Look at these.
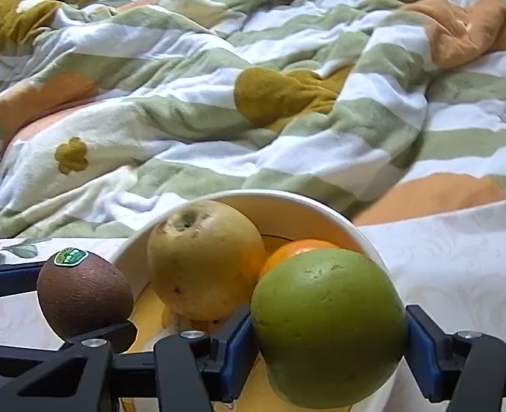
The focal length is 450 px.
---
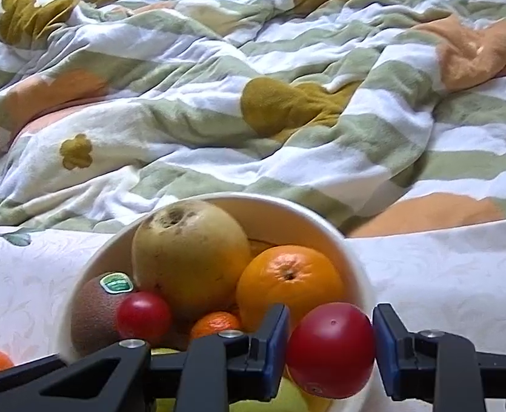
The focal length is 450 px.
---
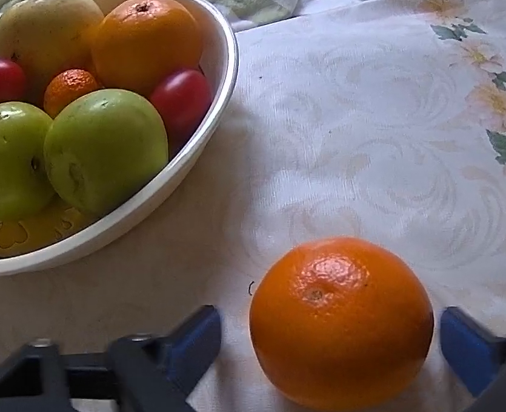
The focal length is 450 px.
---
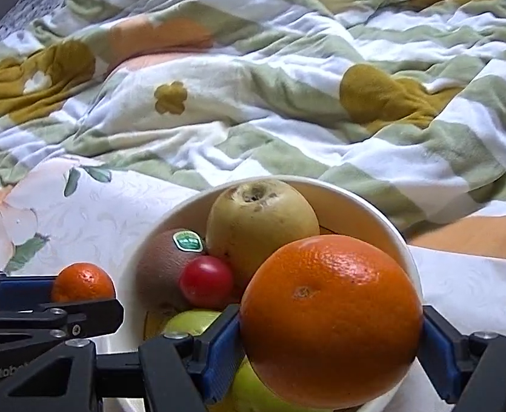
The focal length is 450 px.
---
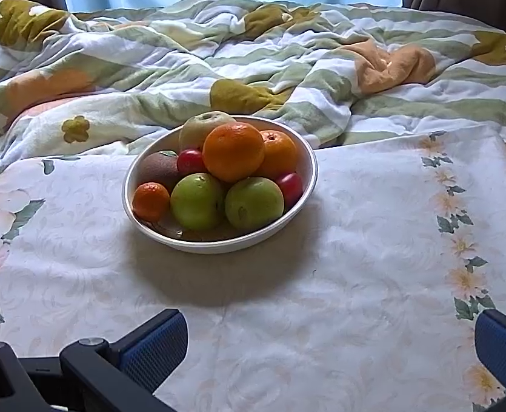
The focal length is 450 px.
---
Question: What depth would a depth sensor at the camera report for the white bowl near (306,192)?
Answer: About 42 cm.

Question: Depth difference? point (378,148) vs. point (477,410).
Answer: About 24 cm.

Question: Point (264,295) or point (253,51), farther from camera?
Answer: Point (253,51).

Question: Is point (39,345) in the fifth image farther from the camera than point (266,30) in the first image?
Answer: No.

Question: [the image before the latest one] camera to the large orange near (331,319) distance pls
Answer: About 11 cm.

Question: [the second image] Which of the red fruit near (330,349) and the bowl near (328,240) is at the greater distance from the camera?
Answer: The bowl.

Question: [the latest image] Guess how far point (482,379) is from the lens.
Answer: About 30 cm.

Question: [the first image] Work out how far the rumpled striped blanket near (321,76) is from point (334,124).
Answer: About 21 cm.

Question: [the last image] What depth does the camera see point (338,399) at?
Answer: About 31 cm.

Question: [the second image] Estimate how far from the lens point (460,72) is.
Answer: About 64 cm.

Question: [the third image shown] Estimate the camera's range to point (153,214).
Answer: About 20 cm.

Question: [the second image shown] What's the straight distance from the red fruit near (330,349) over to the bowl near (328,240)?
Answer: About 14 cm.

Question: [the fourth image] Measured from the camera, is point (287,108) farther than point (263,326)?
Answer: Yes.

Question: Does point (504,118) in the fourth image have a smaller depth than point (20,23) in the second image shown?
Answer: Yes.

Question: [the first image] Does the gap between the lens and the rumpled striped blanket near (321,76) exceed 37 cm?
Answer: Yes.

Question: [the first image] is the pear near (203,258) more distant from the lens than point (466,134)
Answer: No.

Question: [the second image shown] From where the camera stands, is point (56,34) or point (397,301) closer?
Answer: Point (397,301).

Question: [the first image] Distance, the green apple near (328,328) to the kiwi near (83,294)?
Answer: About 16 cm.

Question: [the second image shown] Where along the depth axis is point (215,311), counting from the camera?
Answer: About 25 cm.

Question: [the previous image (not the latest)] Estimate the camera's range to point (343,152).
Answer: About 63 cm.

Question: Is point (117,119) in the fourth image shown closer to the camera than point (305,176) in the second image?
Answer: No.

